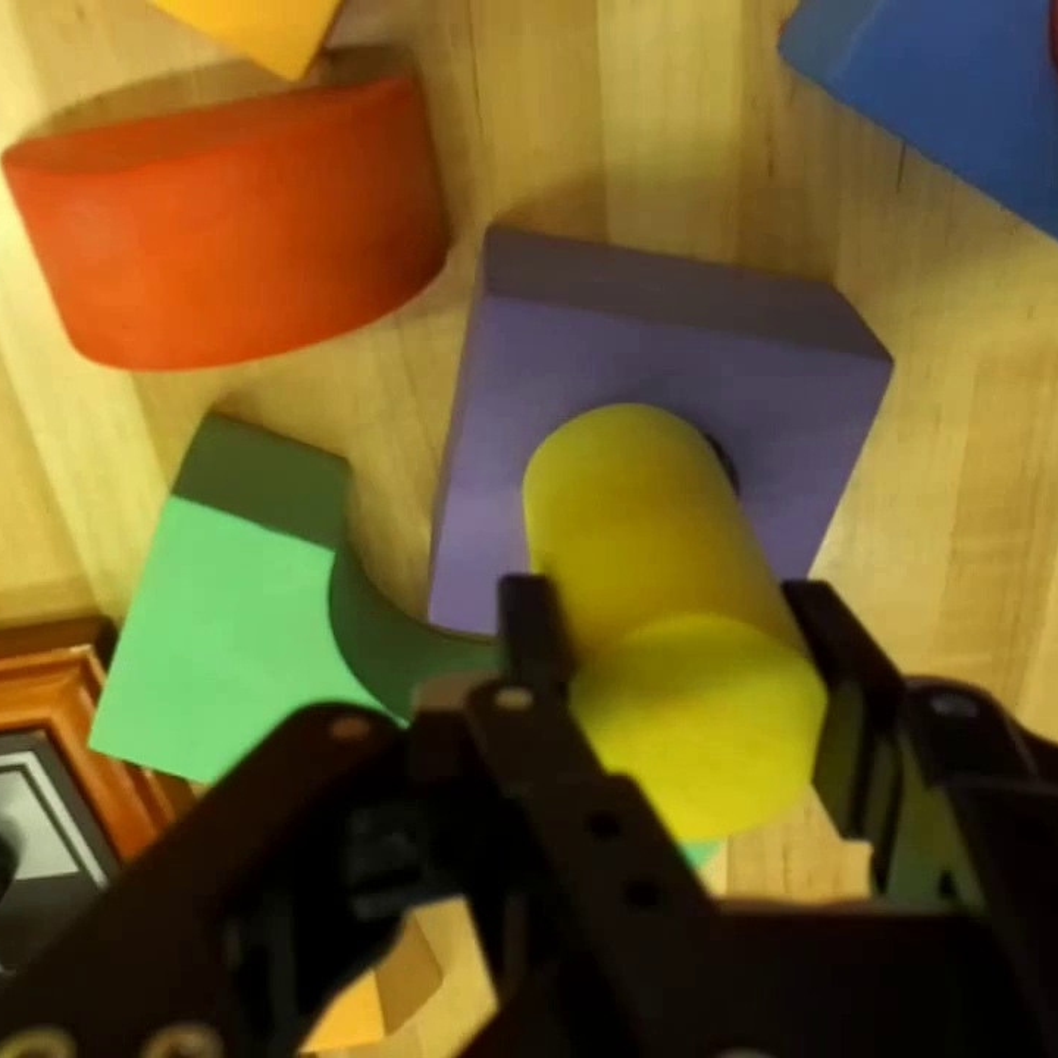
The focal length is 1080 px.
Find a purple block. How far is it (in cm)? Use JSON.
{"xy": [609, 325], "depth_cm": 19.2}
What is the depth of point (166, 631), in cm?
23.0
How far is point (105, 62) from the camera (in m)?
0.203
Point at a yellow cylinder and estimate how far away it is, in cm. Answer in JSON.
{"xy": [700, 692], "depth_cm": 14.2}
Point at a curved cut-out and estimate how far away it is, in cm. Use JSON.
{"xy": [235, 222], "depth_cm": 18.0}
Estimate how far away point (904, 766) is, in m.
0.121
